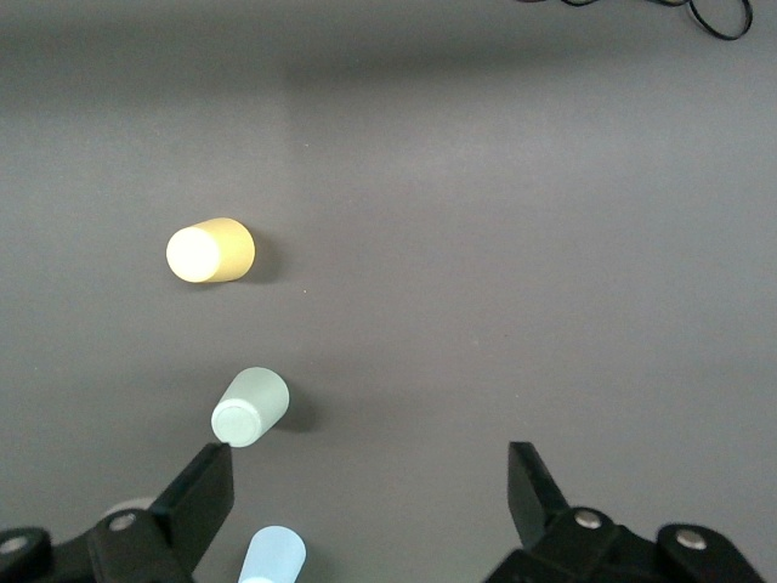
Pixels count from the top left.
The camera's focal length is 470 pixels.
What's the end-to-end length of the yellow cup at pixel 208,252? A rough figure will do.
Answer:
4 in
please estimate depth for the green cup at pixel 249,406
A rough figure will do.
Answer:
20 in
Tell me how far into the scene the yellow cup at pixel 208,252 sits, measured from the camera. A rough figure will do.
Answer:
19 in
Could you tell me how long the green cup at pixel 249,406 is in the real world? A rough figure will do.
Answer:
4 in
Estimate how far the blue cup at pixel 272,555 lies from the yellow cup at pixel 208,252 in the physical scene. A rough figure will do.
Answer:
15 in
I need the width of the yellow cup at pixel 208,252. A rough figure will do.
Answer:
3 in
